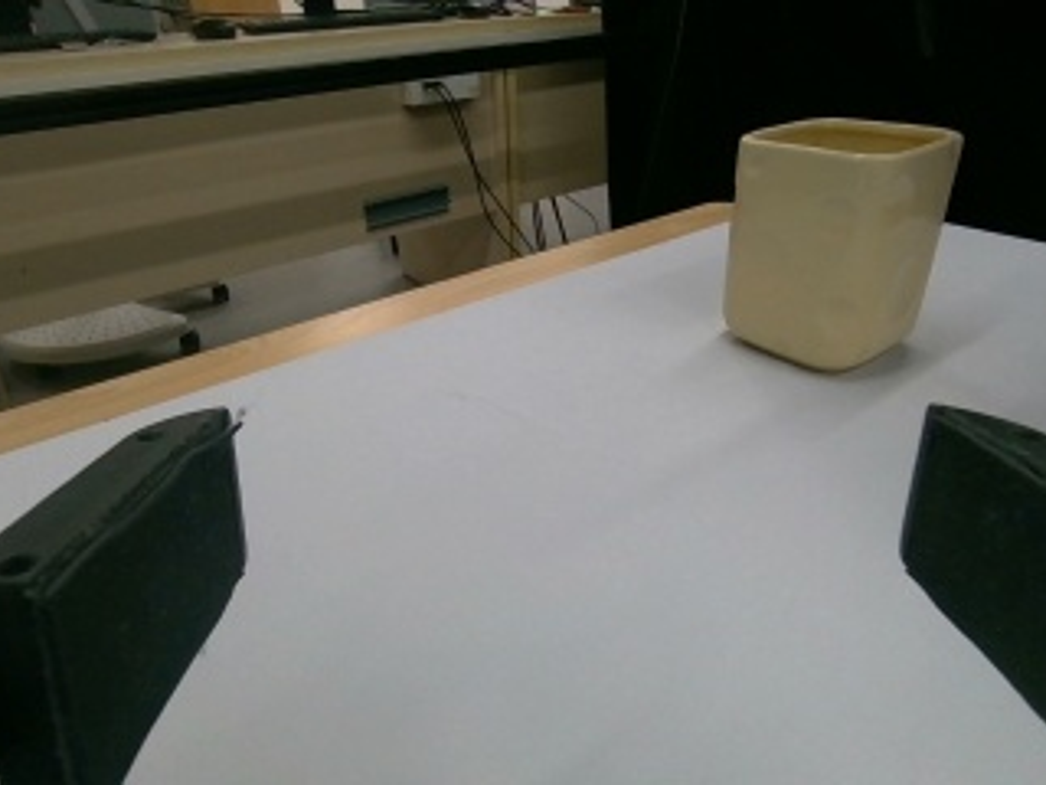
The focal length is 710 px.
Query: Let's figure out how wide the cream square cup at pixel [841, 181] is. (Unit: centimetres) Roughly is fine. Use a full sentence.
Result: Edge to edge, the cream square cup at pixel [841, 181] spans 10 centimetres.
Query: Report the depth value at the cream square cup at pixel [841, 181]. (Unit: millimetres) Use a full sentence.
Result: The cream square cup at pixel [841, 181] has a depth from the camera of 312 millimetres.
